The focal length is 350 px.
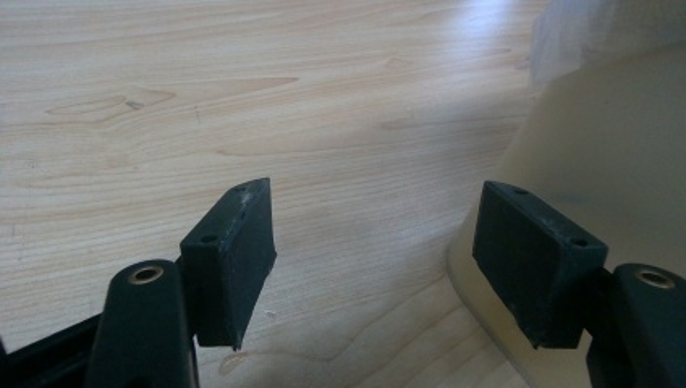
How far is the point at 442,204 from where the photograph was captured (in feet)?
0.571

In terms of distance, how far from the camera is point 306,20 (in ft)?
0.874

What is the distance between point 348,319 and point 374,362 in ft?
0.059

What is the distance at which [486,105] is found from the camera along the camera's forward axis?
228mm

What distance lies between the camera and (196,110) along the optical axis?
193mm

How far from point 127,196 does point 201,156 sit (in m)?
0.038

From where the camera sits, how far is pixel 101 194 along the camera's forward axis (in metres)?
0.154

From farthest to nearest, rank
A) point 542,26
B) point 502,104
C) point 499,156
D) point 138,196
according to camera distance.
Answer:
point 502,104, point 499,156, point 138,196, point 542,26

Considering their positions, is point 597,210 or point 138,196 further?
point 138,196

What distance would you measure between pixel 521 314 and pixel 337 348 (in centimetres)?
7.0

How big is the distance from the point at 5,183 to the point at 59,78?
76 mm

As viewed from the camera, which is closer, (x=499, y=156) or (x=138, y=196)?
(x=138, y=196)

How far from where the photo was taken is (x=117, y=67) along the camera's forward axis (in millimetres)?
207

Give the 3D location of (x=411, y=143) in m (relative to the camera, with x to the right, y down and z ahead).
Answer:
(0.039, -0.029, 0.198)

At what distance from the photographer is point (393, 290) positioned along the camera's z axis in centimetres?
14.4

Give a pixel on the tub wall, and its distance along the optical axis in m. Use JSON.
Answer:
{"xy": [615, 162], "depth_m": 0.083}

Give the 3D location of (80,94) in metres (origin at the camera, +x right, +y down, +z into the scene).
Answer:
(-0.144, -0.055, 0.190)

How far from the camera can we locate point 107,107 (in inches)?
7.35
